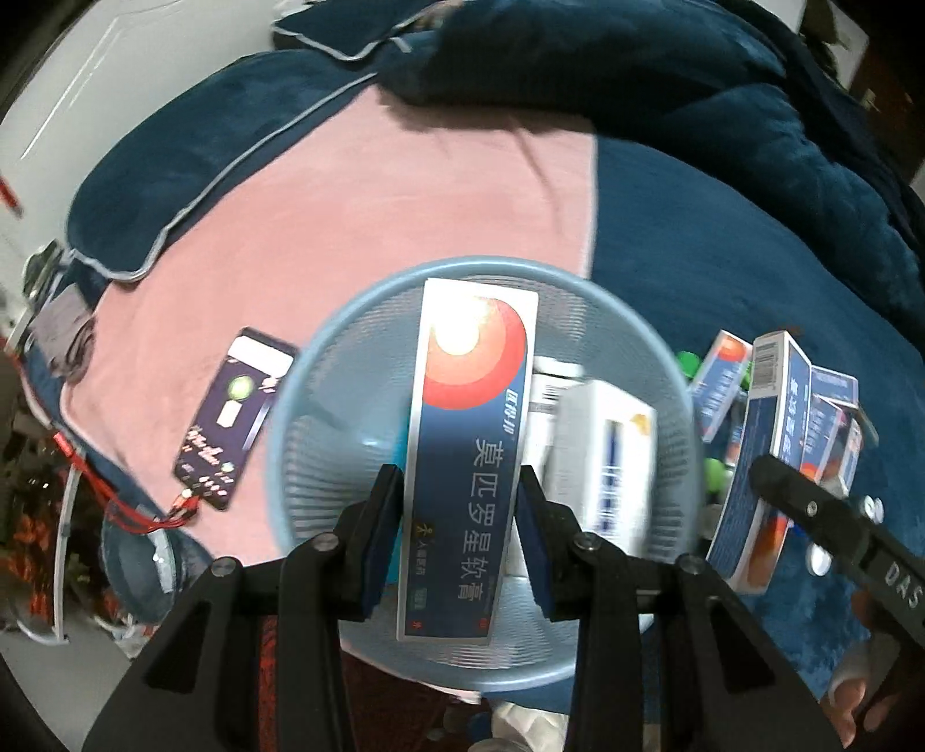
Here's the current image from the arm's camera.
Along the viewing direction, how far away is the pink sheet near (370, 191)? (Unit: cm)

36.2 centimetres

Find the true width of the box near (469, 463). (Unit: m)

0.034 metres

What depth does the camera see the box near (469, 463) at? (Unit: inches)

4.1 inches

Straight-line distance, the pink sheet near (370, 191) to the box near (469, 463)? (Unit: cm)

37.7 centimetres

